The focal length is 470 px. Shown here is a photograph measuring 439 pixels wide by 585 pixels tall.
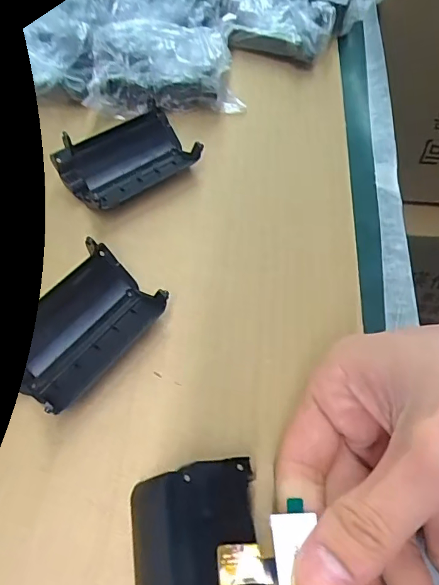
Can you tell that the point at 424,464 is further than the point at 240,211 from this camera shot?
No

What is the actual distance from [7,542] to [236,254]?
0.533ft

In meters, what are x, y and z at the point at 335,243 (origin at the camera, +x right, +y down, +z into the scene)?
(0.064, -0.027, 0.261)

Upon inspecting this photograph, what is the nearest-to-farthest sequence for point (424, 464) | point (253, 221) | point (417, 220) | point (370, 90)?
point (424, 464) < point (253, 221) < point (370, 90) < point (417, 220)

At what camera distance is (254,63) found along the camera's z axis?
13.19 inches

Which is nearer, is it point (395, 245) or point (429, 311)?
point (395, 245)

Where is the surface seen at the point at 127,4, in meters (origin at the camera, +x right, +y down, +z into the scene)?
(-0.061, -0.193, 0.315)

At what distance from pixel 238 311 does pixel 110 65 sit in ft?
0.577

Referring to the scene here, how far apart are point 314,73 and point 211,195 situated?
14.0 cm

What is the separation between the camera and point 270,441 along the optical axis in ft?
0.645

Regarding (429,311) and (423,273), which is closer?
(423,273)

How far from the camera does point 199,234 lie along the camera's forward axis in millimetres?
259

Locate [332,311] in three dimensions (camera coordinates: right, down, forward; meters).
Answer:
(0.057, 0.009, 0.237)

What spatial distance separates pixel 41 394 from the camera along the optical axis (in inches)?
7.93

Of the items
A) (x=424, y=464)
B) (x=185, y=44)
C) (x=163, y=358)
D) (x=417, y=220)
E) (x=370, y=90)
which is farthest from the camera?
(x=417, y=220)

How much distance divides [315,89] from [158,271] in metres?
0.186

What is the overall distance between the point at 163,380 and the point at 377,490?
0.336 feet

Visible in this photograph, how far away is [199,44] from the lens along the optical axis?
292mm

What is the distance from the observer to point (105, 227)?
9.90 inches

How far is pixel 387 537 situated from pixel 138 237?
177 millimetres

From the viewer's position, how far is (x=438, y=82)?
20.07 inches

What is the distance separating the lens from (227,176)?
0.281 meters

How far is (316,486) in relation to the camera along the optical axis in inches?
6.62
